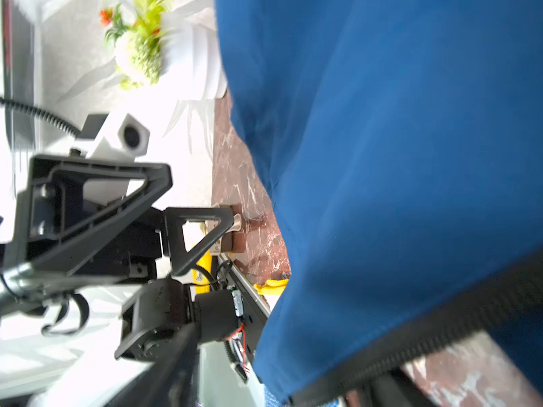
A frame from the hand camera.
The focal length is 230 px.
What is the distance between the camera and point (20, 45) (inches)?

~14.9 inches

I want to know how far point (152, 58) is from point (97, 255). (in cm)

~30.9 centimetres

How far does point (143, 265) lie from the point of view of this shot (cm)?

~20.9 centimetres

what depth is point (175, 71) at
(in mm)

~377 millimetres

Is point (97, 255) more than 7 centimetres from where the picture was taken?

yep

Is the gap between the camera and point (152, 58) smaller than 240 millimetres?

nope

